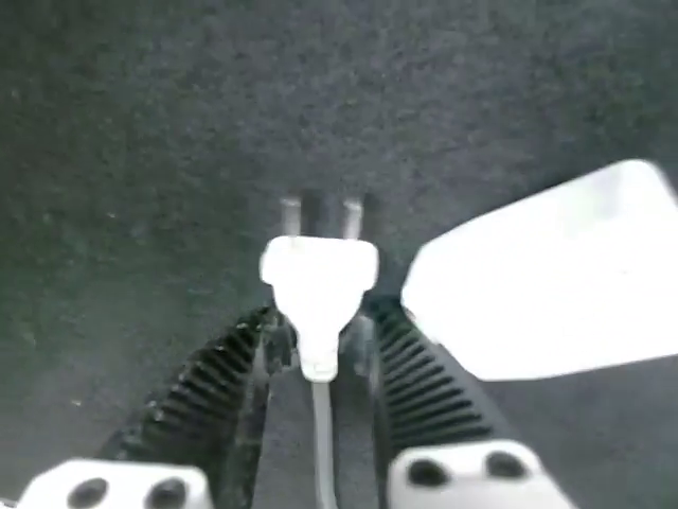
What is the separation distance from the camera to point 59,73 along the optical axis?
94 mm

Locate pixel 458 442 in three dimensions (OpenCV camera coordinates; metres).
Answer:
(0.021, 0.033, 0.082)

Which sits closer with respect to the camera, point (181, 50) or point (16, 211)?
point (181, 50)

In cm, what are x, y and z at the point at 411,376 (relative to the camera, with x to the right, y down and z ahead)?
(1.6, 2.6, 9.9)

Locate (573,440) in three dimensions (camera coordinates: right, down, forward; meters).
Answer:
(0.067, 0.053, 0.135)

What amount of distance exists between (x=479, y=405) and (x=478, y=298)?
0.027m

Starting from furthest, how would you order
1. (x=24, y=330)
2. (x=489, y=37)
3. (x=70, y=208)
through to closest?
(x=24, y=330) > (x=70, y=208) > (x=489, y=37)

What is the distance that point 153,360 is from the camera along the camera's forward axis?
0.441 feet

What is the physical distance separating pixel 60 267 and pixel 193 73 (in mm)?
63

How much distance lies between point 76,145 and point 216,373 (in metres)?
0.056

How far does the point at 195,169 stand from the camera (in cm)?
10.2

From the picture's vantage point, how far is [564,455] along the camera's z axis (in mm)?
139

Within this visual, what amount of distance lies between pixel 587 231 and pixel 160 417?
9.0cm

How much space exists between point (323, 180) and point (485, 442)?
5.7 centimetres

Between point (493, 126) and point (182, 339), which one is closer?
point (493, 126)

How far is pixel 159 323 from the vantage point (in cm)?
12.7

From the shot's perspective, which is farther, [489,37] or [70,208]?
[70,208]

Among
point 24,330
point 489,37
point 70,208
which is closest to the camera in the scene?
point 489,37

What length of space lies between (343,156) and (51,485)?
74 mm

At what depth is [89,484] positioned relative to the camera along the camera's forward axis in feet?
0.240

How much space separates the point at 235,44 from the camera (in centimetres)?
8.7

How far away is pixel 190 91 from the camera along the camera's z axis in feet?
0.304

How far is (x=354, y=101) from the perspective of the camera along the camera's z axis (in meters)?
0.091
